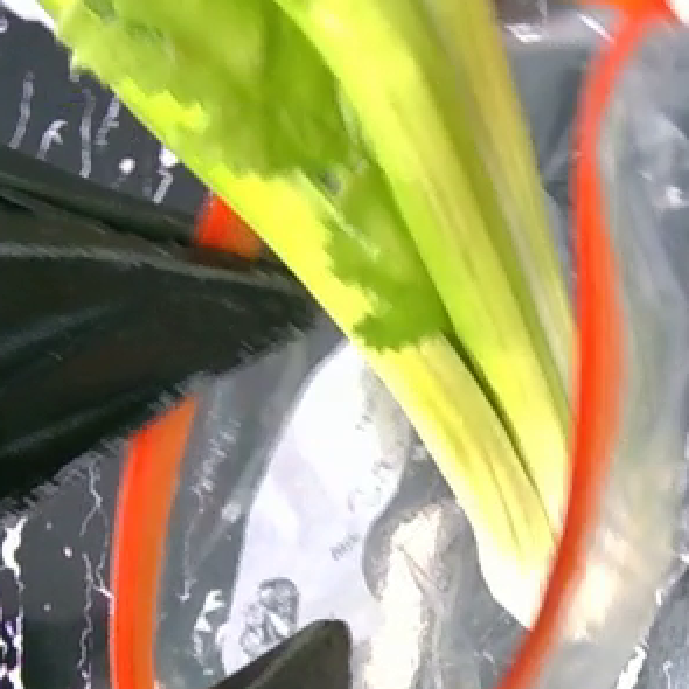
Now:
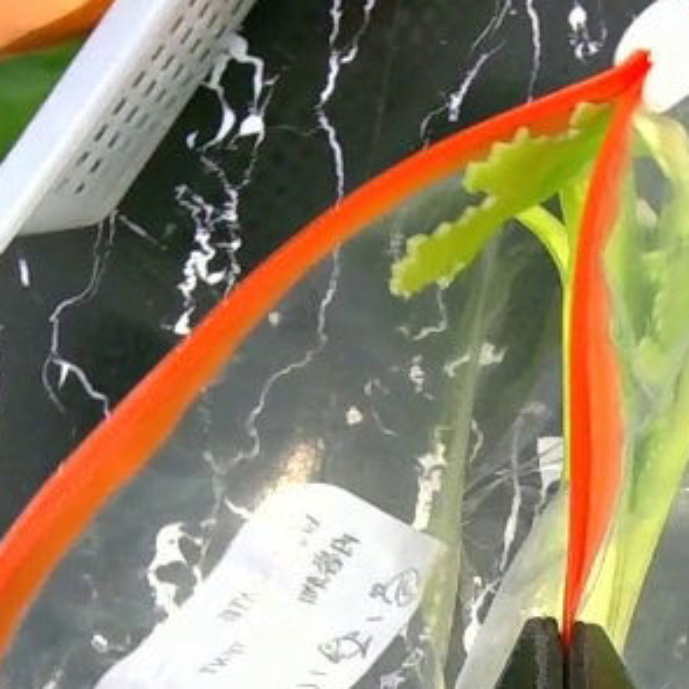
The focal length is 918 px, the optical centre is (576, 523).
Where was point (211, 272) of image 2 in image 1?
hidden
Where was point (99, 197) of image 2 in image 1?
hidden
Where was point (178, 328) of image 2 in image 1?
hidden
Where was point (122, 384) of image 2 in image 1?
hidden
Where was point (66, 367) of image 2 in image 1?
hidden
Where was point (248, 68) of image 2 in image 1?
out of view
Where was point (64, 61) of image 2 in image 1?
out of view
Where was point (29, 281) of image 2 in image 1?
hidden
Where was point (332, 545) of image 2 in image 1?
hidden
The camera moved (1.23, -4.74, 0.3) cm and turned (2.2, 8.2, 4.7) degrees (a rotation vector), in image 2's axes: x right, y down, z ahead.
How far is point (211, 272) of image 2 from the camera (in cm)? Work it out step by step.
Same point in image 1: hidden, so can't triangulate
Depth ≈ 35.6 cm
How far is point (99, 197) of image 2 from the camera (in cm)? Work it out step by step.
Same point in image 1: hidden, so can't triangulate
Depth ≈ 32.8 cm
